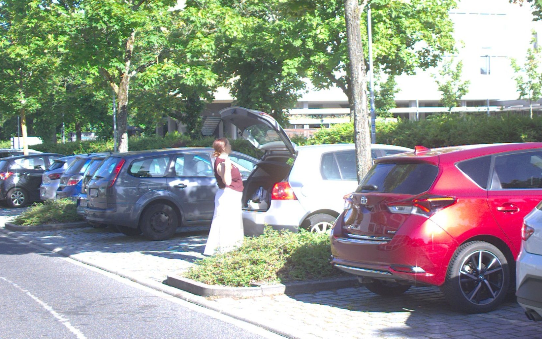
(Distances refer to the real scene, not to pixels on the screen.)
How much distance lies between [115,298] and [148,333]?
2.65 m

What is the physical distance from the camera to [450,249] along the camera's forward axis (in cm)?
964

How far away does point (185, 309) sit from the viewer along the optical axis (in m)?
11.6

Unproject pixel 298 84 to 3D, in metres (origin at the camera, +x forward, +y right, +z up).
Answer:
(41.44, 1.01, 3.07)

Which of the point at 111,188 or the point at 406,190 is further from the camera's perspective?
the point at 111,188

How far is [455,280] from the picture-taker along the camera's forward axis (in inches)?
381

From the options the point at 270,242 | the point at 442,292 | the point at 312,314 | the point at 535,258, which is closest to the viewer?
the point at 535,258

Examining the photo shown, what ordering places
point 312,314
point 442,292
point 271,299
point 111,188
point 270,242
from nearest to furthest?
1. point 442,292
2. point 312,314
3. point 271,299
4. point 270,242
5. point 111,188

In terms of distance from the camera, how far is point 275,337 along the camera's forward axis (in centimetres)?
965

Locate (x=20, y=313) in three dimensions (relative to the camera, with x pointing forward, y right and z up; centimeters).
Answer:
(1122, -248, -141)

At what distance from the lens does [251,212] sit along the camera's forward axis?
571 inches

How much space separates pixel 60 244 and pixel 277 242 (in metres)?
8.19

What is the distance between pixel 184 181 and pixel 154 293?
237 inches

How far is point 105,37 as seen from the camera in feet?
76.8

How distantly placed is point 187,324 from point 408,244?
226cm

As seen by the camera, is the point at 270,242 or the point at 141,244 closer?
the point at 270,242

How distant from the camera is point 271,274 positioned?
39.5 ft

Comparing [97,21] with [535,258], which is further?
[97,21]

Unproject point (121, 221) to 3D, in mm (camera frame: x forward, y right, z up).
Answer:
(18510, -2449, -854)

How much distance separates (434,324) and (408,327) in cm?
32

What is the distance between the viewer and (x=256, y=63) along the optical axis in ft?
133

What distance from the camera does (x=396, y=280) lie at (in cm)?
1003

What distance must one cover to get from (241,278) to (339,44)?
22.1 metres
